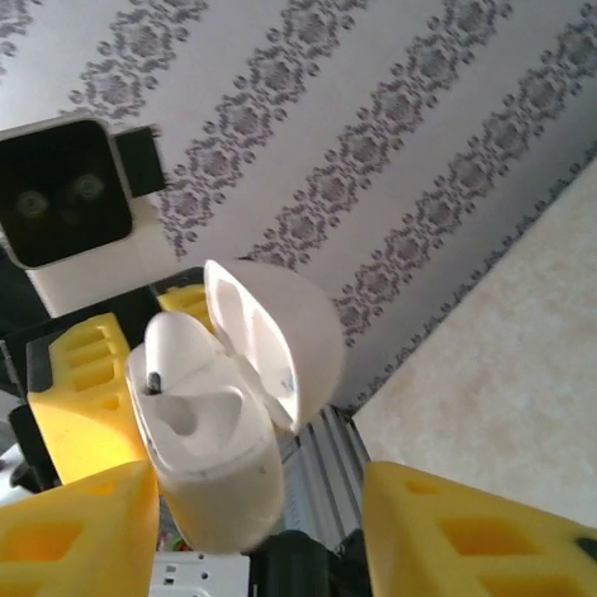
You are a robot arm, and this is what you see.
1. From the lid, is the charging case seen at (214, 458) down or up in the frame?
down
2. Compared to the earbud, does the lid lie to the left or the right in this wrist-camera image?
right
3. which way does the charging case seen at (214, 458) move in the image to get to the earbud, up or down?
up
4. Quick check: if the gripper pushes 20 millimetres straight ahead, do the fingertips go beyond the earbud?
yes
